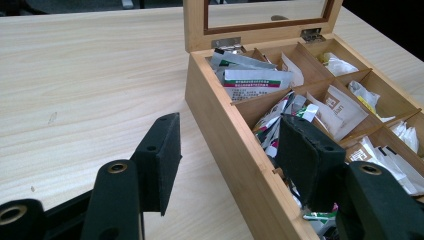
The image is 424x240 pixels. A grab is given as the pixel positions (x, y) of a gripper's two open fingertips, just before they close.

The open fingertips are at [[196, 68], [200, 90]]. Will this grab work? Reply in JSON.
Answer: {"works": false, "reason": "misses"}

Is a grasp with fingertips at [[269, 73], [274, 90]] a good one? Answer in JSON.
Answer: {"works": true}

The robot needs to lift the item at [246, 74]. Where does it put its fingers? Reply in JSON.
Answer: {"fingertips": [[222, 70], [225, 91]]}

